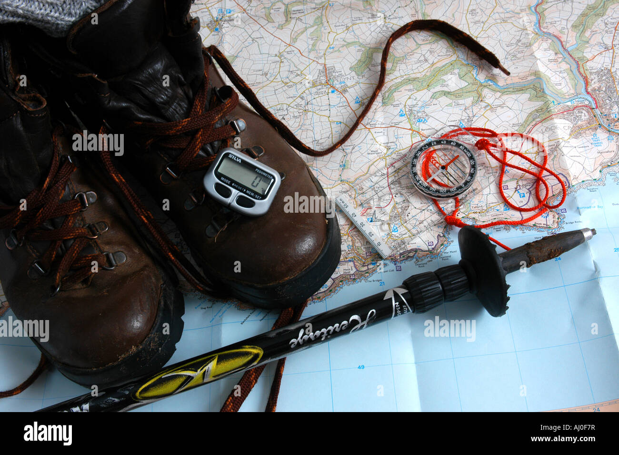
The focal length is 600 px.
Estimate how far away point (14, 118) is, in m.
0.383
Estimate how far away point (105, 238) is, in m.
0.434
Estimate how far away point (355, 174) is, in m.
0.511
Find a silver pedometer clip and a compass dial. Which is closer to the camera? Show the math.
Silver pedometer clip: pixel (241, 183), depth ≈ 41.6 cm
Compass dial: pixel (443, 169), depth ≈ 49.9 cm
Compare the depths: 41.6 < 49.9
Closer: silver pedometer clip
